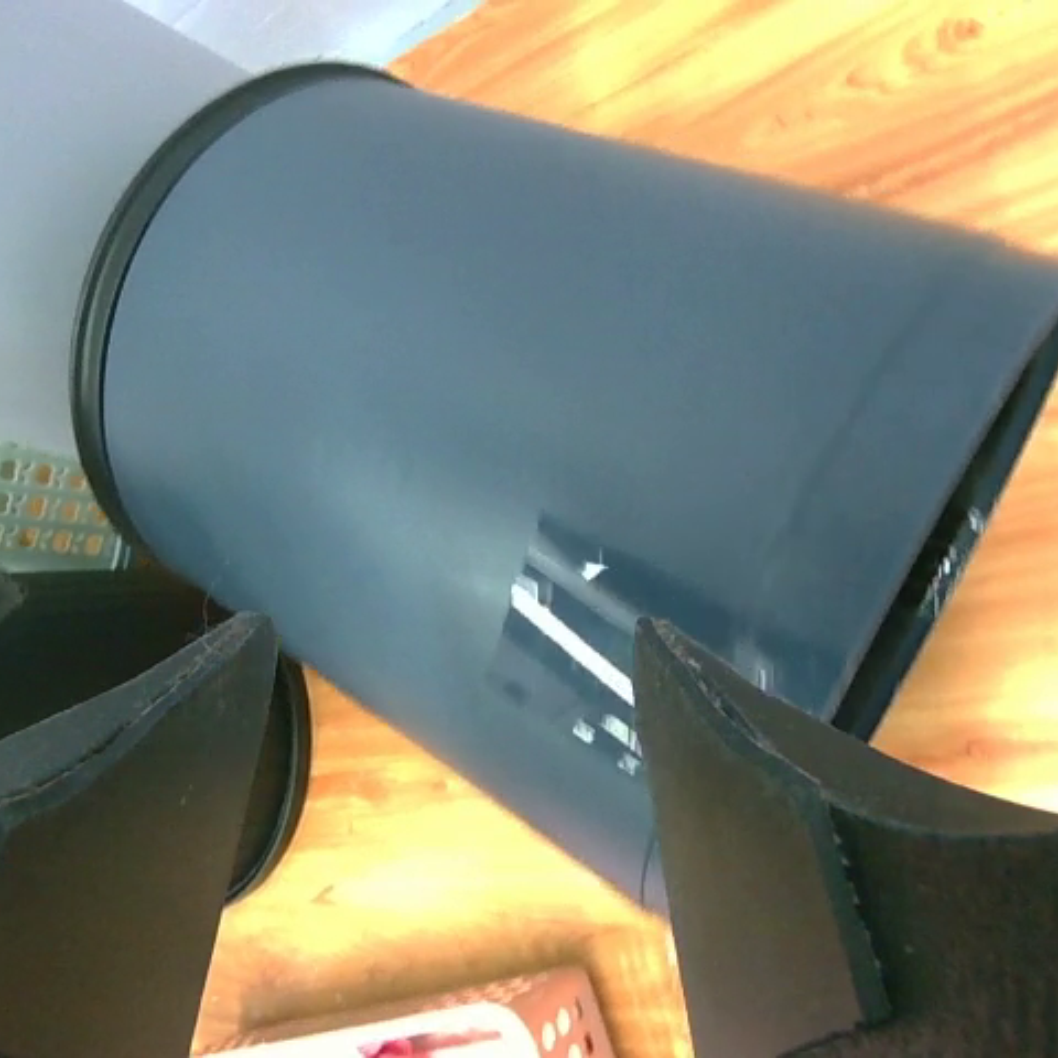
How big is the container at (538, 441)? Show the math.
True size ≈ 33.3 cm
Opposite edges: (122, 199), (931, 621)
Size in the image = √((931 - 122)² + (621 - 199)²) = 912 px
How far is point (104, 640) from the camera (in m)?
0.457
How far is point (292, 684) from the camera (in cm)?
52.0
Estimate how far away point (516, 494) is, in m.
0.209
